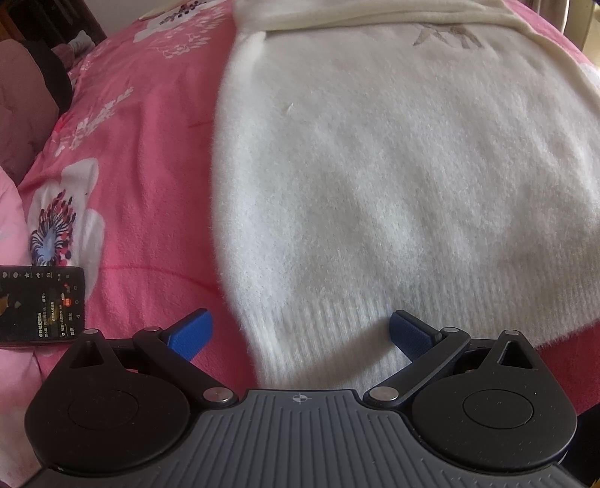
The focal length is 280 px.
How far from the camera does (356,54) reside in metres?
0.223

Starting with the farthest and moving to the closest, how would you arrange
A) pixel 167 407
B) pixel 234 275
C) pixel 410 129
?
pixel 410 129 > pixel 234 275 > pixel 167 407

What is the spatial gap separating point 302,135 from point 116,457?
7.82 inches

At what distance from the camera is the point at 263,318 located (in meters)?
0.147

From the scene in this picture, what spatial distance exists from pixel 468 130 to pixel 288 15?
0.244 meters

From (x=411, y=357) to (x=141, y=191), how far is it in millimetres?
225

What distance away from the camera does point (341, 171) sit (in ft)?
0.566

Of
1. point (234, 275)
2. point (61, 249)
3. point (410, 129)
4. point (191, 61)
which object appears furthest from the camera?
point (191, 61)

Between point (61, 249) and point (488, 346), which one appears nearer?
point (488, 346)

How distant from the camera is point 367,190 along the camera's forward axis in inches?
6.48

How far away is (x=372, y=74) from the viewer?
20.7cm

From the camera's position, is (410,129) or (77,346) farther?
(410,129)

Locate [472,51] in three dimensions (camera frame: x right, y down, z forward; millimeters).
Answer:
(183, -209, 203)

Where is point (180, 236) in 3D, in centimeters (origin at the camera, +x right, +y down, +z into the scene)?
(-8.3, -0.8, 18.3)

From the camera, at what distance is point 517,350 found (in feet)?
0.237

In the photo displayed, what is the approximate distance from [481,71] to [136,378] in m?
0.327

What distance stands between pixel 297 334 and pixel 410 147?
0.139 metres

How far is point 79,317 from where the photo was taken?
0.179m

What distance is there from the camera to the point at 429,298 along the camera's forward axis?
0.461 feet

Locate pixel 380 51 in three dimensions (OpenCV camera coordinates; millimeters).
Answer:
(78, -193, 220)

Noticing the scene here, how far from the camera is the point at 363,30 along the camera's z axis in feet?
0.799

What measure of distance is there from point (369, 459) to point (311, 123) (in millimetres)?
200

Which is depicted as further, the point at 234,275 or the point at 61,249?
the point at 61,249
